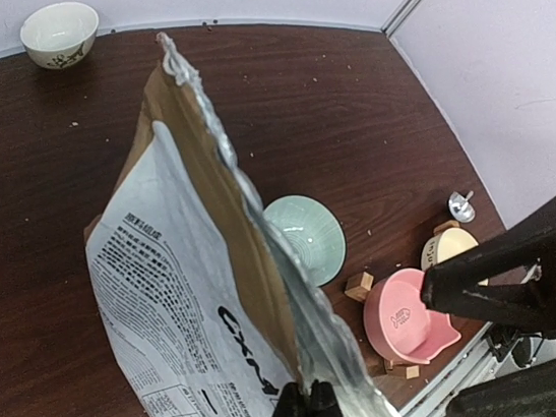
**From the camera's point of view, is the spot at (394, 205) more than 0.2 metres away?
1: No 2: Yes**
2

**What is the distance between the camera and the spot at (141, 54)?
1: 0.136 metres 2: 0.482 metres 3: 0.256 metres**
2

**Tell me by how much the spot at (219, 80) is farther from the camera than the spot at (64, 286).
1: 0.041 metres 2: 0.195 metres 3: 0.019 metres 4: 0.089 metres**
2

**What is the Euclidean distance between the spot at (64, 286) and the spot at (114, 403)?
1: 0.253 metres 2: 0.135 metres**
2

